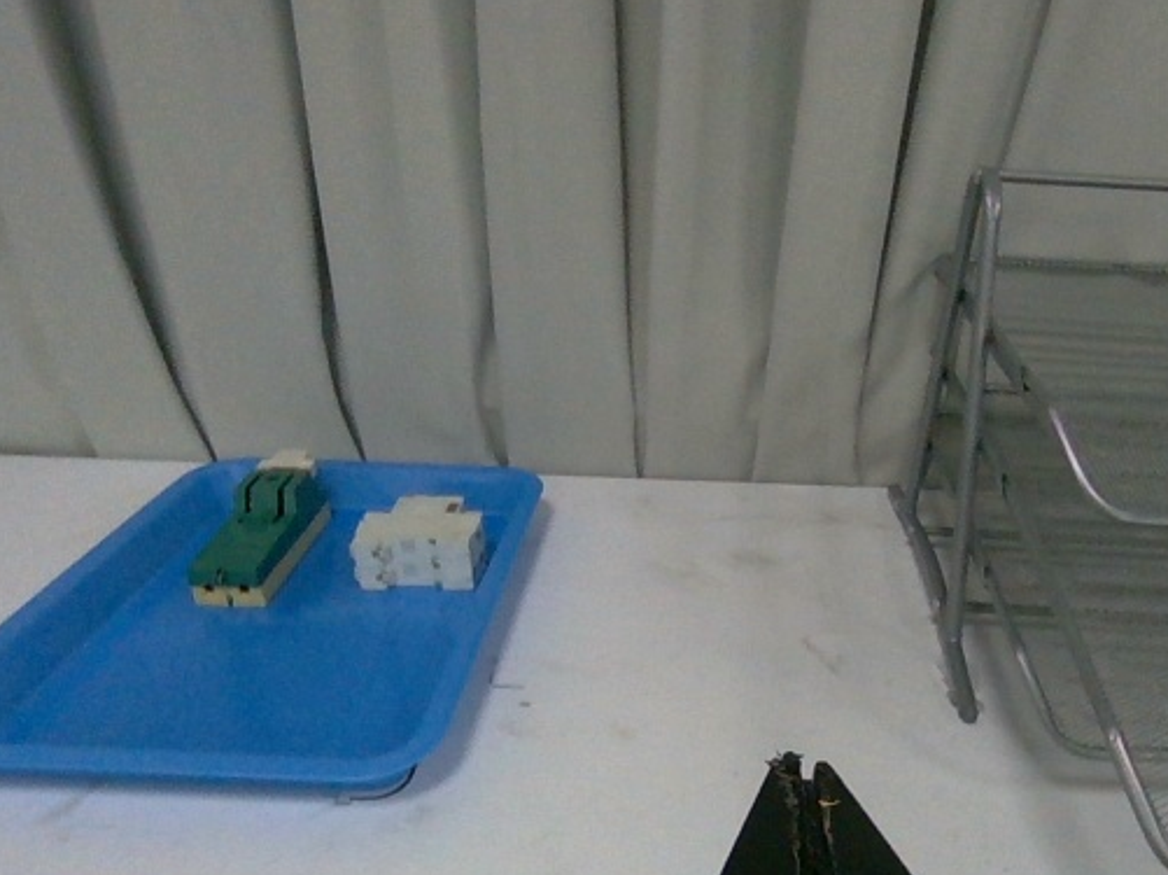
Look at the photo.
The green-and-beige block width, in centimetres? 5.7 centimetres
What distance is the green-and-beige block from the camera at, in centimetres? 61.0 centimetres
